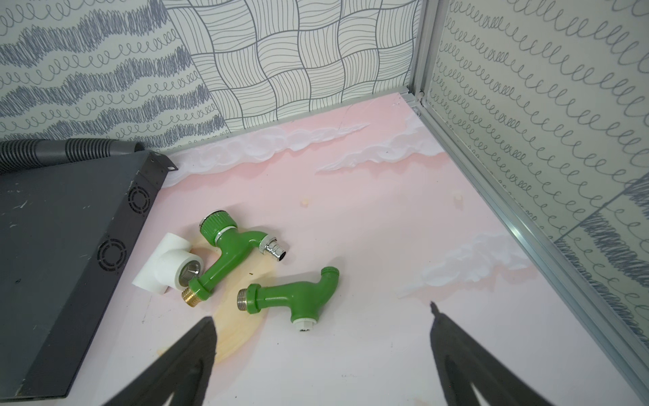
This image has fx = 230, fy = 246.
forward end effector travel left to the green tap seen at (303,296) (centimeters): 10.0
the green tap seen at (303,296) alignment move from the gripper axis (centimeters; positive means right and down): -2.0, 9.5
